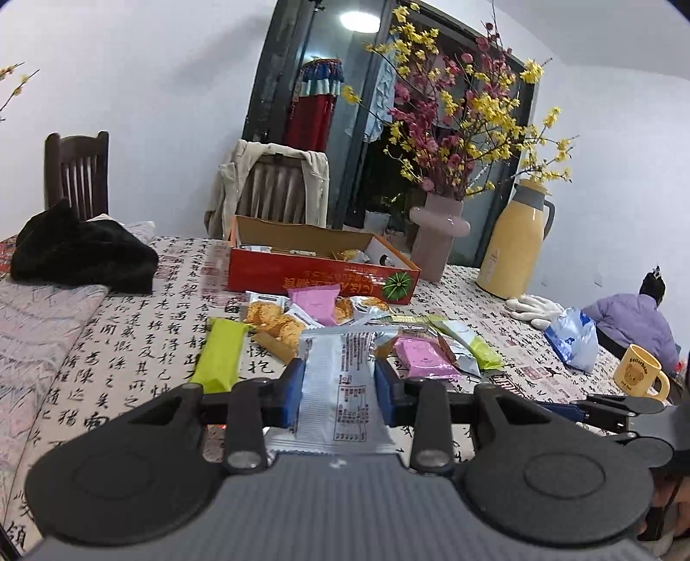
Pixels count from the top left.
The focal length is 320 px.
[INFO] depth at the green bar at <220, 354>: 29.9cm
[INFO] the white packet at <341, 389> camera depth: 13.3cm
[INFO] farther of the table at <130, 337> and the red box at <319, 272>: the red box
[INFO] nearer the camera, point <559, 357> or point <589, 143>: point <559, 357>
[INFO] the pink packet at <313, 304> depth estimate: 42.3cm
